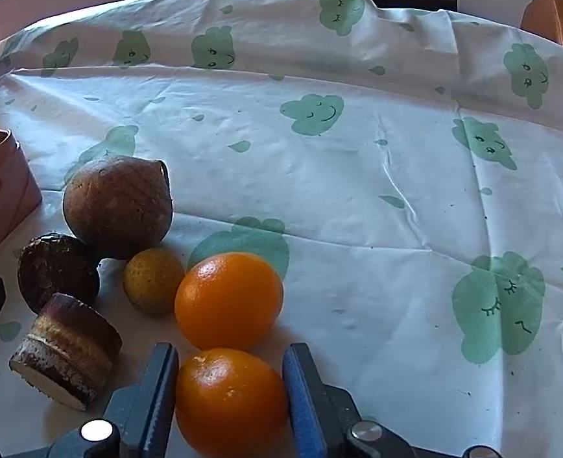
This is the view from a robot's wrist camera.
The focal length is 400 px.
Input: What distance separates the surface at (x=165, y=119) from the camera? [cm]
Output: 26.8 centimetres
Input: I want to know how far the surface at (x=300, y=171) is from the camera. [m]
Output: 0.222 metres
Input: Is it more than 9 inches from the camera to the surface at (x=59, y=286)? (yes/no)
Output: no
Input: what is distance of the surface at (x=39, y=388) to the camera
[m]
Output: 0.113 metres
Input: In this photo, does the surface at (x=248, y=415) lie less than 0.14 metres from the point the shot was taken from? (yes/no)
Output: yes
